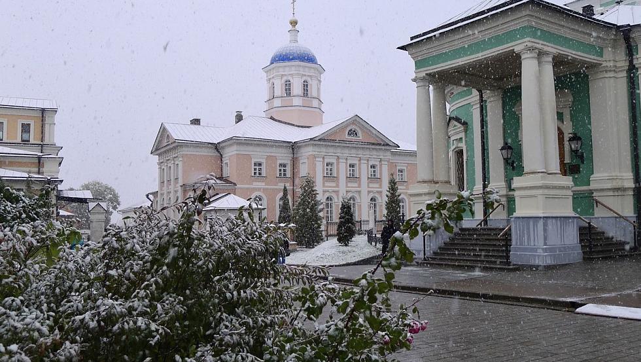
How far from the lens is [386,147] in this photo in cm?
4872

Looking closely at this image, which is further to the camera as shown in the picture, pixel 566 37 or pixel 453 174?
pixel 453 174

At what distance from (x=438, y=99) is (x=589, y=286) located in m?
9.04

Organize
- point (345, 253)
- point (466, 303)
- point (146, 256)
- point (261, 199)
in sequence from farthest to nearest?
1. point (261, 199)
2. point (345, 253)
3. point (466, 303)
4. point (146, 256)

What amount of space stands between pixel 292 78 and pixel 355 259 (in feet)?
113

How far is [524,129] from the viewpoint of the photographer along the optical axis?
1481cm

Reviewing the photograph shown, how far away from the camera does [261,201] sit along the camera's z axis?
4394 cm

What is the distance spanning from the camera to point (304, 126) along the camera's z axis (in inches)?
2020

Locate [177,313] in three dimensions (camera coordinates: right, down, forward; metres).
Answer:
(-0.74, 0.69, 2.85)

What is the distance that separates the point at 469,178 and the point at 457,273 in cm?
872

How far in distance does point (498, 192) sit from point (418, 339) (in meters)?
3.98

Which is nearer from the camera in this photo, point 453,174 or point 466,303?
point 466,303

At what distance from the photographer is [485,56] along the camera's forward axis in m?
15.5

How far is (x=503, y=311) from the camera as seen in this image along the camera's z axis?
27.7ft

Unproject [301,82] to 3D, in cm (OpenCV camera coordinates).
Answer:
(-177, -931, 5191)

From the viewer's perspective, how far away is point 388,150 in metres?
49.1

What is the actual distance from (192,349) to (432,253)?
1461 centimetres

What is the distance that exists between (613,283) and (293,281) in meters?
9.01

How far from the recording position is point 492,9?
49.6 ft

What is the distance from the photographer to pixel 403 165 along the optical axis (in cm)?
5153

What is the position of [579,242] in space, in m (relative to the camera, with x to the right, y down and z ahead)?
(7.21, 1.71, 15.20)

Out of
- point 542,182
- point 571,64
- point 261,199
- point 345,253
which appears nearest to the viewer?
point 542,182

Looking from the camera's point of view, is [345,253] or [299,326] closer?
[299,326]
